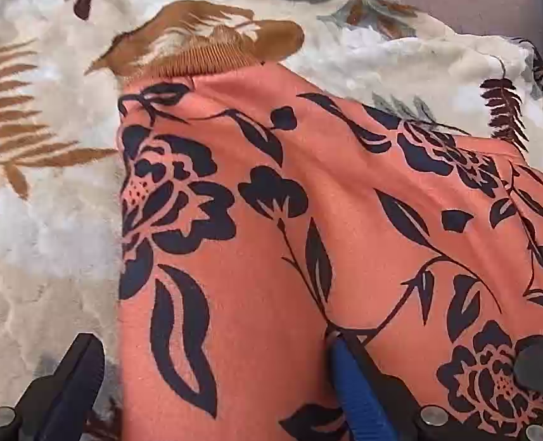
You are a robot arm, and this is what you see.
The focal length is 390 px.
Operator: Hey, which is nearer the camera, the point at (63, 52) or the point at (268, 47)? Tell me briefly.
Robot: The point at (63, 52), it seems.
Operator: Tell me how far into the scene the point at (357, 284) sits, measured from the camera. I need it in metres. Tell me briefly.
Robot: 0.127 metres from the camera.
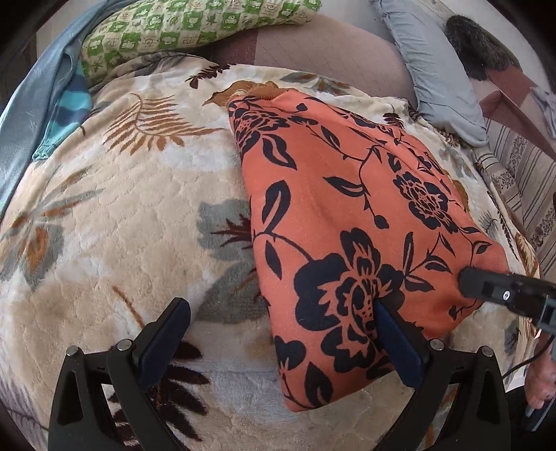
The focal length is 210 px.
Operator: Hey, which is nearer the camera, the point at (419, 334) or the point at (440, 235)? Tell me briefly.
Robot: The point at (419, 334), it seems.
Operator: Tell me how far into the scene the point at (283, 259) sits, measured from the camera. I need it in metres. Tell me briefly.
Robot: 0.096 metres from the camera.
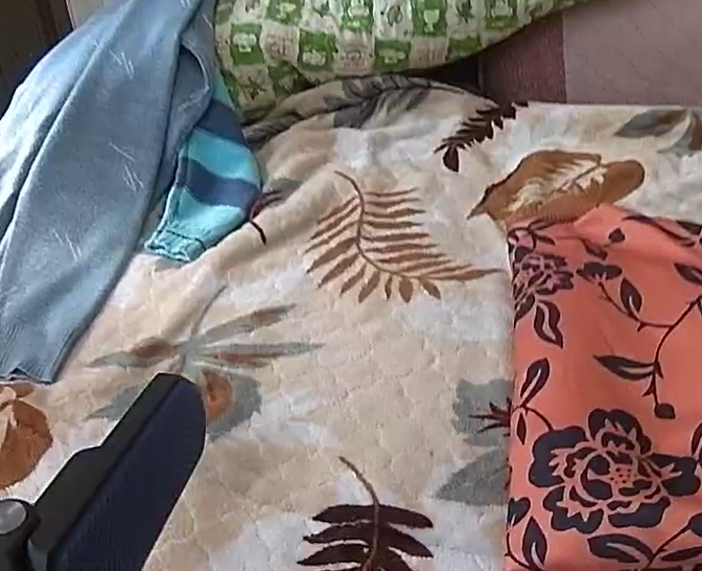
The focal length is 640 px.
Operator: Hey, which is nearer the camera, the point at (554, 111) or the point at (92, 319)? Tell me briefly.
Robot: The point at (92, 319), it seems.
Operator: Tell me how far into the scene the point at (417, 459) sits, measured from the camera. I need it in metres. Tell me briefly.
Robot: 0.358 metres from the camera.
